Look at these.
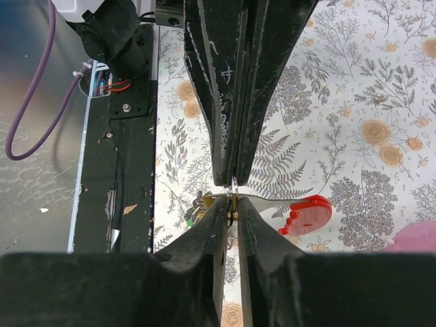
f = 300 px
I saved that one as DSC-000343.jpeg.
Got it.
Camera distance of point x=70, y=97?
Around 21.7 in
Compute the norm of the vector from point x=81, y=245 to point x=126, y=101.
Around 9.6 in
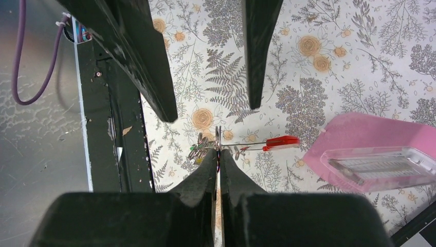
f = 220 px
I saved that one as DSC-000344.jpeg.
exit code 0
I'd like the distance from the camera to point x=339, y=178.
Around 13.1 in
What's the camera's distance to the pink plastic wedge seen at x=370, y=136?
Around 9.6 in
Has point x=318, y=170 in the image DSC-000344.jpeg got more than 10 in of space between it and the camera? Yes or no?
Yes
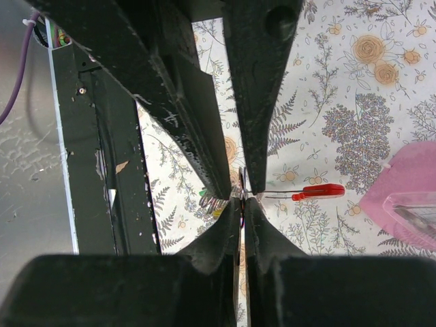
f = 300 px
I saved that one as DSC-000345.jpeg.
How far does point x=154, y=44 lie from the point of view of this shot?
Around 3.2 in
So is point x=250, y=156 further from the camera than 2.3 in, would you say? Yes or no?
Yes
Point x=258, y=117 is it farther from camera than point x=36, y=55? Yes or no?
No
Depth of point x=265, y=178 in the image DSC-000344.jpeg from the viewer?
Around 15.4 in
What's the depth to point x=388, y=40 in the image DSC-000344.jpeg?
Around 15.3 in
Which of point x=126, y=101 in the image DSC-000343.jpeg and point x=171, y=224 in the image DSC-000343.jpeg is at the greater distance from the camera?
Point x=126, y=101 in the image DSC-000343.jpeg
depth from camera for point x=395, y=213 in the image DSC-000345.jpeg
Around 11.6 in
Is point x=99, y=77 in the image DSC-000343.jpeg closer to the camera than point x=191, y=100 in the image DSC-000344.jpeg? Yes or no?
No
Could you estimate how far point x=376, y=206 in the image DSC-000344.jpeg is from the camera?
Around 14.2 in
